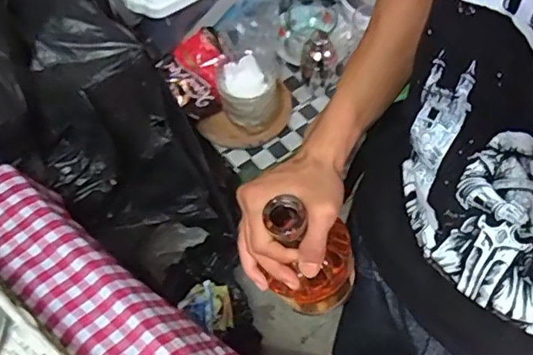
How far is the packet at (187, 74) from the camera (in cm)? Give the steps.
Edges: (198, 30), (198, 121)
Actual size: about 18.1 cm
Apparent size = 121 - 30 = 91 px
Focal length: about 530 px
Distance from the camera = focal length * actual size / apparent size = 530 * 18.1 / 91 = 105.4 cm
